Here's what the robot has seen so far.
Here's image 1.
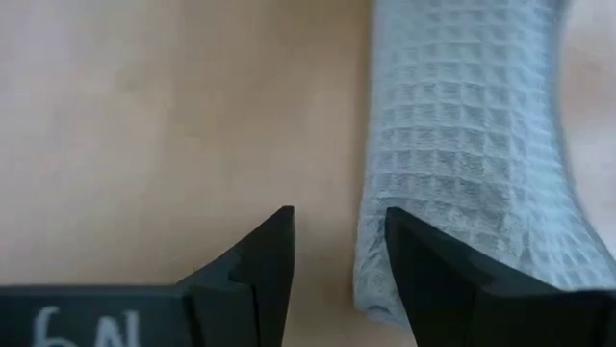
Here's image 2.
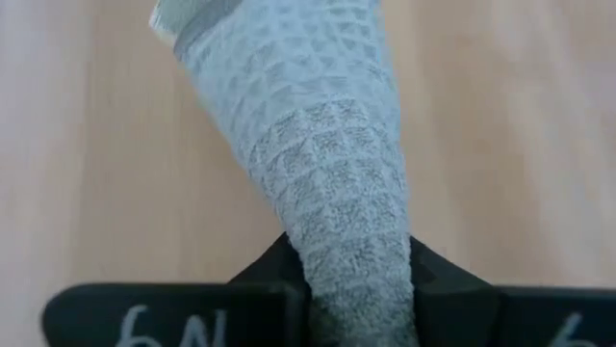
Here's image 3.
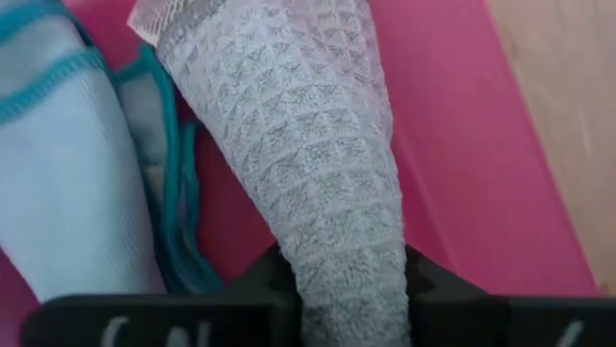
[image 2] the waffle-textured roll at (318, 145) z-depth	2.9 inches
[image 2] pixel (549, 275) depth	5.9 inches
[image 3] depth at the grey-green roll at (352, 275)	2.7 inches
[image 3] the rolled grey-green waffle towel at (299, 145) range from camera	3.0 inches
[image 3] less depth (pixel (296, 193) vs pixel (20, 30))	pixel (296, 193)
